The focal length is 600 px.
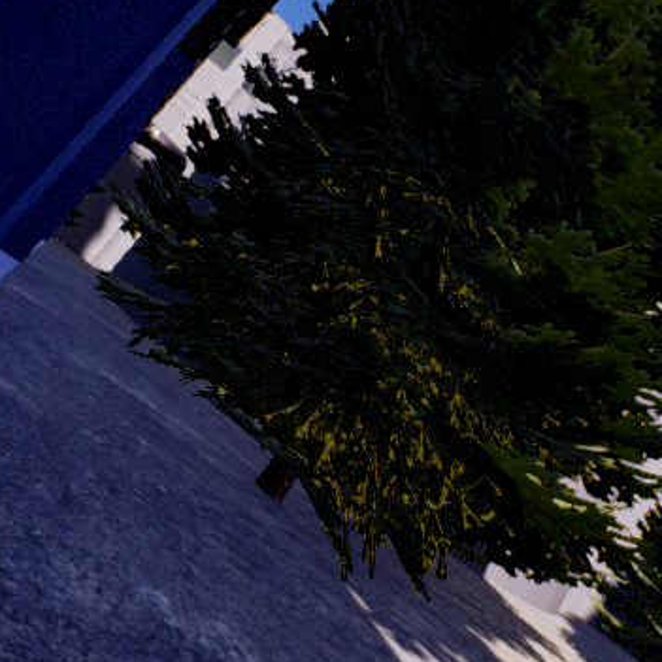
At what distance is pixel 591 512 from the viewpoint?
494 centimetres

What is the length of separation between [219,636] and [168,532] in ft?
3.28

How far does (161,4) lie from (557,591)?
712 inches

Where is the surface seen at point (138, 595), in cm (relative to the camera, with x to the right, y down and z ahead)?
(-91, 124, 321)

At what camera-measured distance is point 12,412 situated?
14.2 feet

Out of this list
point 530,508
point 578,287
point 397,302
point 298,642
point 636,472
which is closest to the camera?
point 298,642

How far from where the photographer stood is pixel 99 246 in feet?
91.8

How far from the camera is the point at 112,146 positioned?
455 inches

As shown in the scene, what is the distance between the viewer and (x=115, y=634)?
278cm

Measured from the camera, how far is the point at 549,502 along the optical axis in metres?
5.19

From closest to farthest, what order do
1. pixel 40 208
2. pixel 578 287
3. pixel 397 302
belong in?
pixel 578 287 → pixel 397 302 → pixel 40 208

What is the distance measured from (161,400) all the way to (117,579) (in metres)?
5.24

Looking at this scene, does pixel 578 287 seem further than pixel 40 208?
No

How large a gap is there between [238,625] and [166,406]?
16.0ft

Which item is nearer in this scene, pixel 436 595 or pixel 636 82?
pixel 636 82

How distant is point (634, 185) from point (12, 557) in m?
5.81

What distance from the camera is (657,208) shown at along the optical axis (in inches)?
225

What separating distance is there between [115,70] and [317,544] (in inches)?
214

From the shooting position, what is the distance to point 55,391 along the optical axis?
5.47m

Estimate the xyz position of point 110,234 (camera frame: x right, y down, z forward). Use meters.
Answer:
(-9.98, -4.58, 28.07)

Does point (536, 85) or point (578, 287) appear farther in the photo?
point (536, 85)

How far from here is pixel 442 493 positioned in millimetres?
5464

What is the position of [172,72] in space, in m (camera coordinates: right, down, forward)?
(-3.13, -5.19, 11.66)
